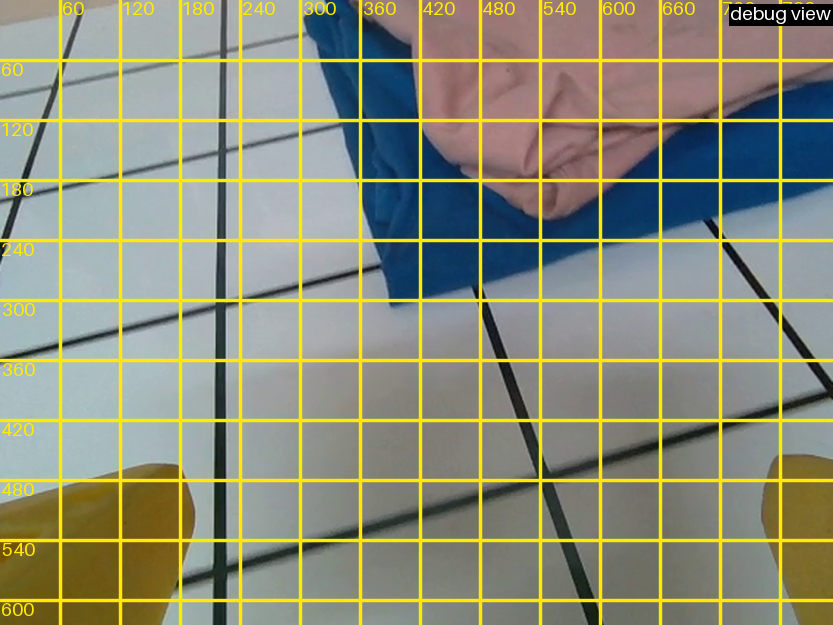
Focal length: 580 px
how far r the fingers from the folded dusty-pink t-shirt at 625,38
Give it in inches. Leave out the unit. 8.9
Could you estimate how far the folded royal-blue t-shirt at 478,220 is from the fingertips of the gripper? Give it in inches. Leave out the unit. 5.6
